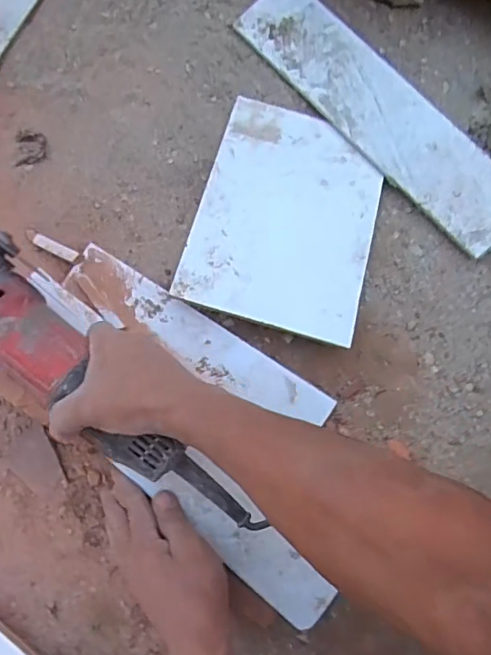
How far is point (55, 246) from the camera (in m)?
0.546
